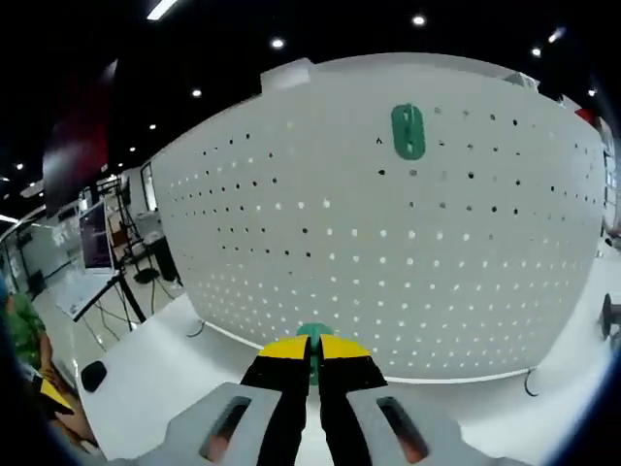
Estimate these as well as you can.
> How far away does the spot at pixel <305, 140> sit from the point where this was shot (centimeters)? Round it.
17 cm
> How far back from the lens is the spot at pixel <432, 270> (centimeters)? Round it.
16 cm
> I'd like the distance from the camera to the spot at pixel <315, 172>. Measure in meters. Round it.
0.17 m
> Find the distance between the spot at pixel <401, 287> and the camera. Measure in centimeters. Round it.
18 cm
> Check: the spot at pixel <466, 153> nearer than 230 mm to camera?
yes
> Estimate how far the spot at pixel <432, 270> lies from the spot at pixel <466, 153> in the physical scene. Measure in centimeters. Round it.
11 cm
